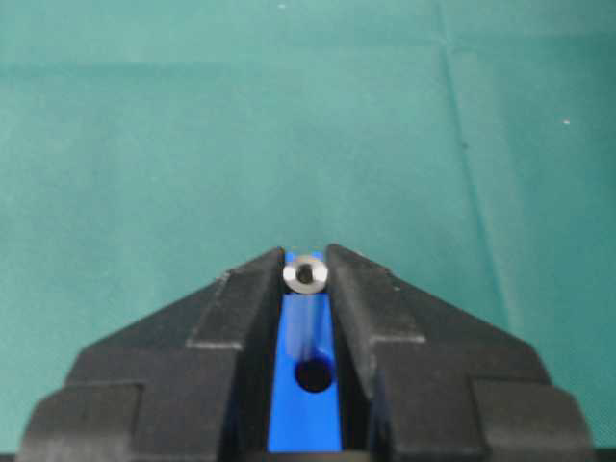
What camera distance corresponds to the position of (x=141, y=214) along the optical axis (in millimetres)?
247

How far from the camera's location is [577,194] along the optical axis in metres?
0.25

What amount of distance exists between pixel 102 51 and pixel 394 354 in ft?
0.76

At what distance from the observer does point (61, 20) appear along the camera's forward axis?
10.85 inches

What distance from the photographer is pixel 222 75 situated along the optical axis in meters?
0.27

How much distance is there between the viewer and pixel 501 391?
77 mm

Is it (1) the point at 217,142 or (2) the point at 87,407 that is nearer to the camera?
(2) the point at 87,407

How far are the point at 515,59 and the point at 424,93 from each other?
4.3cm

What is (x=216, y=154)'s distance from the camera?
0.26m

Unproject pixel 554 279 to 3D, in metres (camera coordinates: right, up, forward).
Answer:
(0.096, -0.015, 0.240)

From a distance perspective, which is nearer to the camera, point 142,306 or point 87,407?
point 87,407

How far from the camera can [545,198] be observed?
25.0cm

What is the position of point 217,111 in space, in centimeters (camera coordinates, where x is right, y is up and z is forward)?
(-3.7, 5.4, 26.3)

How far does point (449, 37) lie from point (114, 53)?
146 millimetres

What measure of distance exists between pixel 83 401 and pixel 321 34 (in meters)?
0.23

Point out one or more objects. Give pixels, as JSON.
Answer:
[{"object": "shaft", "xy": [306, 273]}]

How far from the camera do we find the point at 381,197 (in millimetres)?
251
